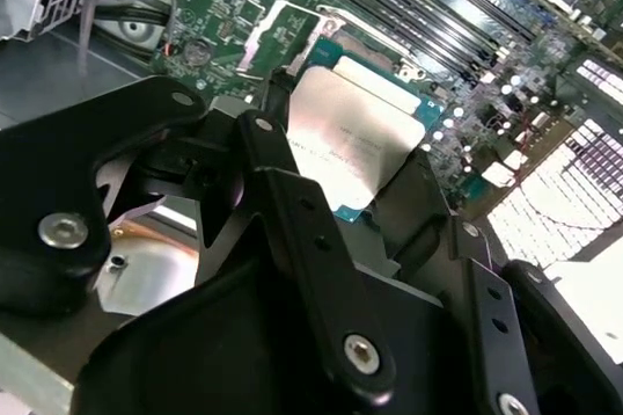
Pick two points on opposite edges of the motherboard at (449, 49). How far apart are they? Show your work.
Real size ≈ 31.3 cm
Edge pixels: (159, 49), (609, 49)
Apparent size = 609 - 159 = 450 px
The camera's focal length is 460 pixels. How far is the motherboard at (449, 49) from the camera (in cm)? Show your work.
Distance from the camera = focal length × real size / apparent size = 460 × 31.3 / 450 = 32.0 cm
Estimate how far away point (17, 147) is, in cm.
7.5
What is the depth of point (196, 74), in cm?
37.3
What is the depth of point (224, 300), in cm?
7.2
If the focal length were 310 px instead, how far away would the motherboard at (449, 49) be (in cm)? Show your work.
Distance from the camera = focal length × real size / apparent size = 310 × 31.3 / 450 = 21.6 cm
